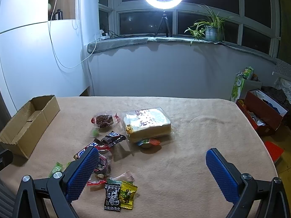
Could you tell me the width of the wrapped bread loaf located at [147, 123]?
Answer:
4.2 inches
